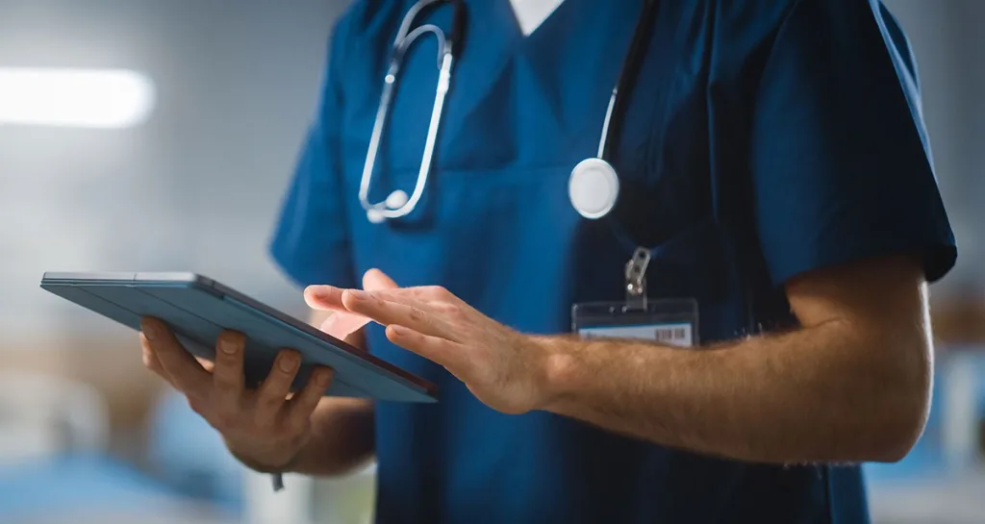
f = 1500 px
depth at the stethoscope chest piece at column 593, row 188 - 107.8 centimetres.
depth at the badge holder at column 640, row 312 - 110.0 centimetres.
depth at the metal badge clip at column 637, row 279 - 109.3 centimetres.
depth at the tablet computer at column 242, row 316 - 93.9 centimetres.
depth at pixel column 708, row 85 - 106.9 centimetres.
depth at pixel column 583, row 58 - 115.1 centimetres.
